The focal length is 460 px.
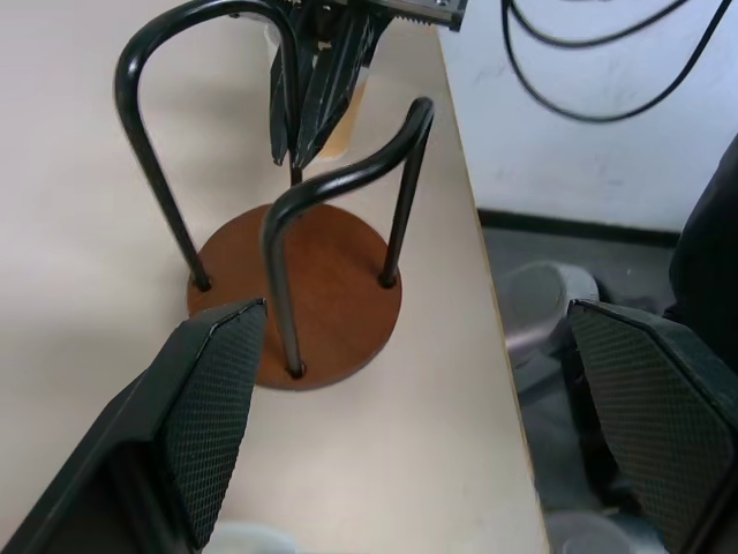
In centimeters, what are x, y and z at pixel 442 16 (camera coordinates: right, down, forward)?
(2.9, -10.5, 18.0)

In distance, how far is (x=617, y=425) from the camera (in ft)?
0.27

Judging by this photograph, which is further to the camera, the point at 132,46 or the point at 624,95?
the point at 624,95

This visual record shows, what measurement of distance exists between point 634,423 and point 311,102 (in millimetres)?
153

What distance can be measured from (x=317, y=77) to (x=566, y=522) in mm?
366

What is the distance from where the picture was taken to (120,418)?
60 millimetres

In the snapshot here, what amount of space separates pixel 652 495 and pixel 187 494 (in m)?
0.07

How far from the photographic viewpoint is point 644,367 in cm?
7.5

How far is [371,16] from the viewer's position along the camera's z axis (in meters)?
0.18

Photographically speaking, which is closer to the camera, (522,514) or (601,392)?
(601,392)

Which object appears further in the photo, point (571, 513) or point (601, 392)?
point (571, 513)

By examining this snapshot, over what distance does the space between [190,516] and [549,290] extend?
1.394ft

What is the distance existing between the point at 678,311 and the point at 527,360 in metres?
0.19

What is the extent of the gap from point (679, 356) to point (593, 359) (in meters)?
0.02

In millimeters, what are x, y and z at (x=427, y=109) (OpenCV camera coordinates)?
(18, -52, 139)

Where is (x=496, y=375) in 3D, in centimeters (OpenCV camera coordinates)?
(7.7, 5.9, 27.4)

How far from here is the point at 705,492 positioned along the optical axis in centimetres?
6.3

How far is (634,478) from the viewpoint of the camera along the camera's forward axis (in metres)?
0.08

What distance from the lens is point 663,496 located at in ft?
0.23

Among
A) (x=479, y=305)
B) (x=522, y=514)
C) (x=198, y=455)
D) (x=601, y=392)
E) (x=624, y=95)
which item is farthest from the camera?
(x=624, y=95)

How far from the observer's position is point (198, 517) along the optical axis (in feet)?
0.22

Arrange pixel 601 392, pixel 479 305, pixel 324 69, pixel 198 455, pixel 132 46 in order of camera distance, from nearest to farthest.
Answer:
pixel 198 455 → pixel 601 392 → pixel 132 46 → pixel 324 69 → pixel 479 305

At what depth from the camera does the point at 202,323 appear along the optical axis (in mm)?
78
